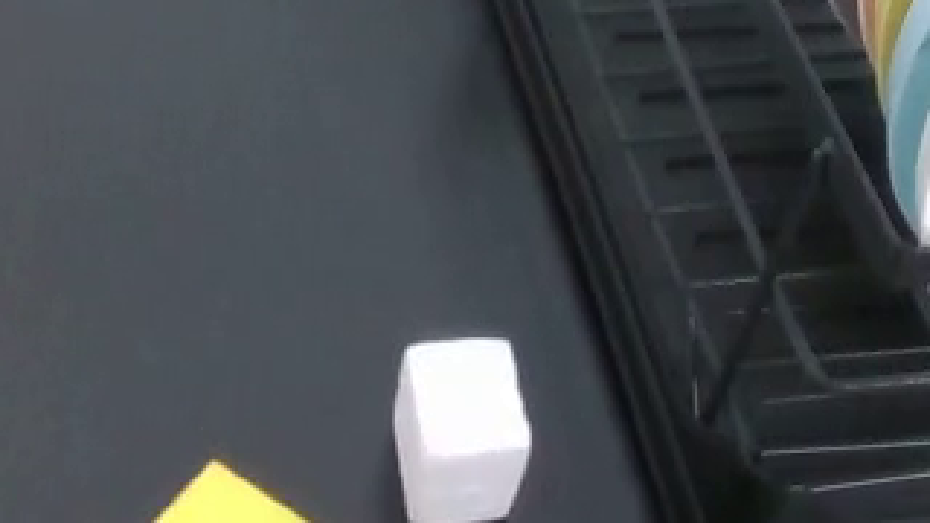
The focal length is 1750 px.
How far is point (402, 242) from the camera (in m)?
0.549
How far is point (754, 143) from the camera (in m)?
0.594
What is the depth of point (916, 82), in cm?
46.2
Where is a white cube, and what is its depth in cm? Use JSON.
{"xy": [460, 422], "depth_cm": 45.7}
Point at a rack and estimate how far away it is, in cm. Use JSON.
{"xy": [829, 437], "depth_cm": 50.2}
